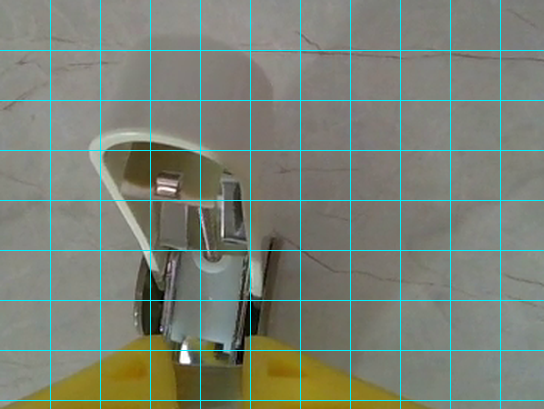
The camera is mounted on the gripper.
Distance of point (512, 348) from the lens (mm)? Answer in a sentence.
I'd estimate 135mm.
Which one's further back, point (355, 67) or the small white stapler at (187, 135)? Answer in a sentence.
Point (355, 67), it's more distant.
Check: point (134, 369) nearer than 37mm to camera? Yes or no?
no
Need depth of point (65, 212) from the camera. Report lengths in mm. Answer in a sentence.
I'd say 141mm.
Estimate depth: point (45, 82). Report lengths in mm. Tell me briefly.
Maybe 142mm.
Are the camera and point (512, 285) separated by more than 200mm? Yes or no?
no
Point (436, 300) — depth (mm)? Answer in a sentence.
It's about 136mm away.
